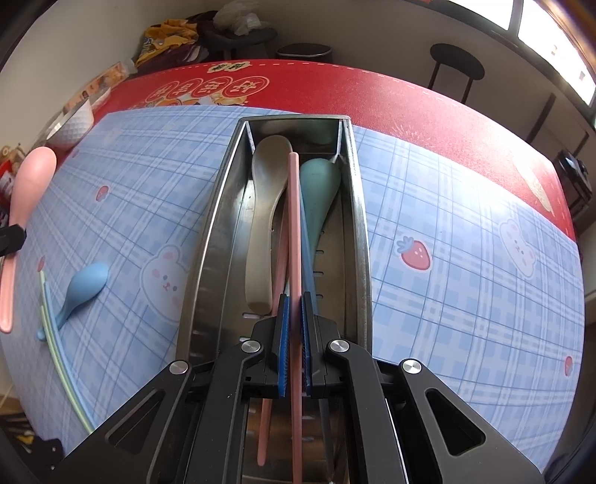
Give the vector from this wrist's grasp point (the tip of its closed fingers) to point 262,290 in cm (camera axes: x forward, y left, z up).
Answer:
(0.7, 2.0, 1.1)

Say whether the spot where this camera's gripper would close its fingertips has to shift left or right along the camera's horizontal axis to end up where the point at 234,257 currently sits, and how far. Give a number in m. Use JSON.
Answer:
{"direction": "left", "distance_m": 0.043}

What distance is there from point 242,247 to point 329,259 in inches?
2.46

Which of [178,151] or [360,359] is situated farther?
[178,151]

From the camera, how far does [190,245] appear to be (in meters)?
0.170

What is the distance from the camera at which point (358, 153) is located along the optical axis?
203 millimetres

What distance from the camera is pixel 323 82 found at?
28.0 centimetres

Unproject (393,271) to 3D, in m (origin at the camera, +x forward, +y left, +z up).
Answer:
(0.151, -0.070, -0.017)

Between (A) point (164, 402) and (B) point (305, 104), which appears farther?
(B) point (305, 104)

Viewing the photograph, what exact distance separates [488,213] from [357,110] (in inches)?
7.56

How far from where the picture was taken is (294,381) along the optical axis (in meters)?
0.110

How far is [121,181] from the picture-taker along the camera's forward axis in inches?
8.56

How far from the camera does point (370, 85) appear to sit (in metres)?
0.275

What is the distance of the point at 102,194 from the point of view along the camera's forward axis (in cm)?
21.3

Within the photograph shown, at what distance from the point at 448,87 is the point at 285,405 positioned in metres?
1.145

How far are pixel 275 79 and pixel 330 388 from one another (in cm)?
38.9

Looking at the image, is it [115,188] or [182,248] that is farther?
[115,188]

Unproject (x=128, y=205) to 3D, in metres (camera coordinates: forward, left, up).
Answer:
(0.197, 0.177, 0.045)

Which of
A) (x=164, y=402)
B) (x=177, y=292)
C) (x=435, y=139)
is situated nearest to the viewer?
(x=164, y=402)

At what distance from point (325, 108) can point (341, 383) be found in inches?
11.04

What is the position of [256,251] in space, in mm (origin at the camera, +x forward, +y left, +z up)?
(144, 24, -2)

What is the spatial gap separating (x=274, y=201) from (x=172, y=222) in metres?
0.095

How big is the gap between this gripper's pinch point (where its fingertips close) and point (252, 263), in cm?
4.0

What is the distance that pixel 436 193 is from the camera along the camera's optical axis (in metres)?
0.178

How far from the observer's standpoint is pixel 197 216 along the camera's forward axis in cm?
18.2

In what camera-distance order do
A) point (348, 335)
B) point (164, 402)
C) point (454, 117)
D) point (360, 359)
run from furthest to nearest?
point (454, 117) → point (348, 335) → point (360, 359) → point (164, 402)

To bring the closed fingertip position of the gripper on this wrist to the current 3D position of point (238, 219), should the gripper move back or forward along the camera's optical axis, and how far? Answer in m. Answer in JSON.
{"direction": "forward", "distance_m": 0.043}
